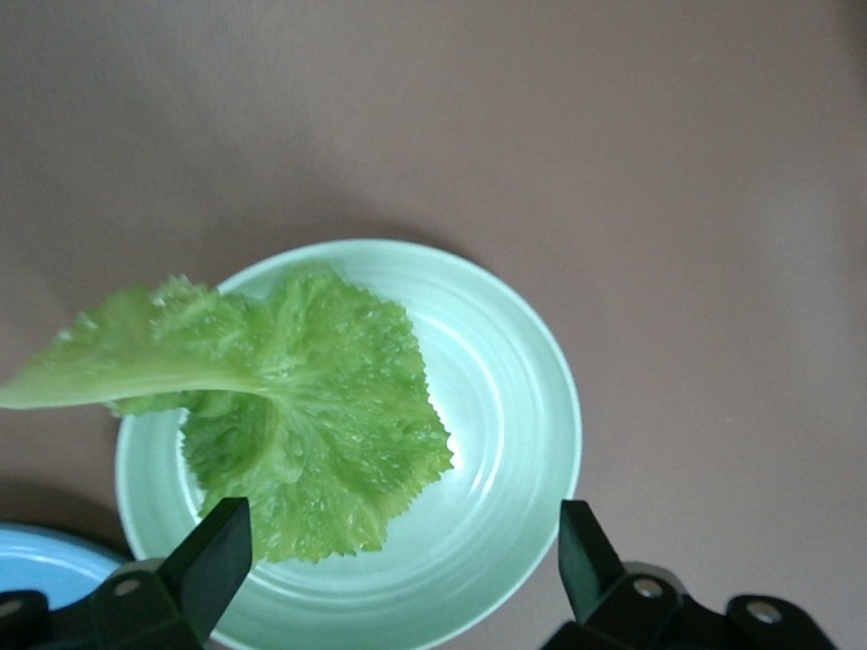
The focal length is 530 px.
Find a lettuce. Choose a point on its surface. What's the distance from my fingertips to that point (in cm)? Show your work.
Where the fingertips would meet: pixel (404, 529), depth ≈ 16.4 cm
Lettuce: pixel (300, 385), depth ≈ 21.4 cm
Ahead = object depth − fingertip depth = 21.4 − 16.4 = 5.0 cm
Right of the fingertips ≈ -4.6 cm
Down from the fingertips ≈ -4.0 cm
Total distance = √(ahead² + right² + down²) = √(5.0² + (-4.6)² + (-4.0)²) = 7.9 cm
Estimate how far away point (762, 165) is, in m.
0.273
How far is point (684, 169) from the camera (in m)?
0.264
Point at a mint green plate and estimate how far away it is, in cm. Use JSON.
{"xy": [468, 542], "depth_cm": 26.4}
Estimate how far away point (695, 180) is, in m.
0.266
